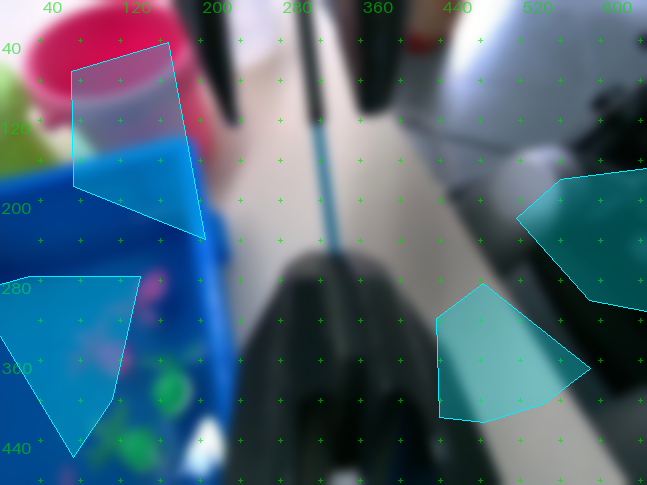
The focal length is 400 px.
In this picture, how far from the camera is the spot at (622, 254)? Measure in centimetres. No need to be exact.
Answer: about 37 cm
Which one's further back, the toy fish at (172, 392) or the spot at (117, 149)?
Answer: the spot at (117, 149)
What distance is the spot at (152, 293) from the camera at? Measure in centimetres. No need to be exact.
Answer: about 23 cm
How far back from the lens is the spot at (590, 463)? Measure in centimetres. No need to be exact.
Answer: about 21 cm
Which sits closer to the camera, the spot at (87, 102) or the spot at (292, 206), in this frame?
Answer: the spot at (87, 102)
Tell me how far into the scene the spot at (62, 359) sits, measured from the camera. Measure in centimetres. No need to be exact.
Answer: about 21 cm
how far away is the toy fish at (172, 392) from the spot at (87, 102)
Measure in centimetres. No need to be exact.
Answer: about 17 cm
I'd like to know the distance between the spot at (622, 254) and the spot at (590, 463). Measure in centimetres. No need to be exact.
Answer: about 24 cm
